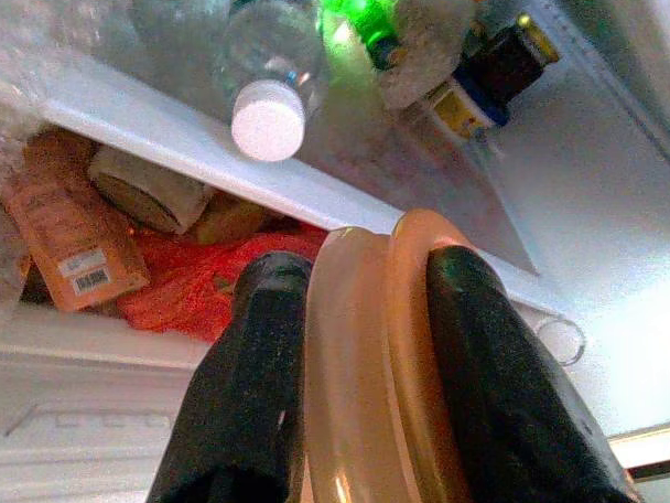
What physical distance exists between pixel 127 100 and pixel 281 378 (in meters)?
0.152

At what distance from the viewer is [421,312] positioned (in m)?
0.079

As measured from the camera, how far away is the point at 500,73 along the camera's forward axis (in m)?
0.471

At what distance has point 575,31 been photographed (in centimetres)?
48.2

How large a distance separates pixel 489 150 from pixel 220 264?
35.2 centimetres

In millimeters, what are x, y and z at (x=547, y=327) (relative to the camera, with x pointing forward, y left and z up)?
(454, -213, -76)

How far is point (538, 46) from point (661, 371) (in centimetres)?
32.5

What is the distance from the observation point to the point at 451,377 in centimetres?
6.7

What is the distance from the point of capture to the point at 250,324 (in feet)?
0.232

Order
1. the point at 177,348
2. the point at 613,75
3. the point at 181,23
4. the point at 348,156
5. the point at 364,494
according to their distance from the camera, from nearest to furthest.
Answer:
the point at 364,494 < the point at 181,23 < the point at 348,156 < the point at 177,348 < the point at 613,75

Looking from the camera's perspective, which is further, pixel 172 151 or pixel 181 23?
pixel 181 23

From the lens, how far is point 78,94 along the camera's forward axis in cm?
15.5

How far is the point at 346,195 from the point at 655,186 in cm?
32.5

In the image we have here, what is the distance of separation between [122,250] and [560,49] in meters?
0.488

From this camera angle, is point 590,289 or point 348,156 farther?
point 590,289

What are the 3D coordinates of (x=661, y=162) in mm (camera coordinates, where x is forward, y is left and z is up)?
(407, -296, 81)

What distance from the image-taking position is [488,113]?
479 millimetres

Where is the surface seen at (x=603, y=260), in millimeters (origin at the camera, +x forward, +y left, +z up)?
(427, -255, -9)

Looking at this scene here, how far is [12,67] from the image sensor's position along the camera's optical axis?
119mm

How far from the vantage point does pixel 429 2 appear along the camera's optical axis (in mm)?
388

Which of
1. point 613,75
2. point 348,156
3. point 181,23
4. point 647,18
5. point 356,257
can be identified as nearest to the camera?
point 356,257

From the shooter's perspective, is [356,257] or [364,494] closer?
[364,494]

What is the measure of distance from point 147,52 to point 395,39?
241mm
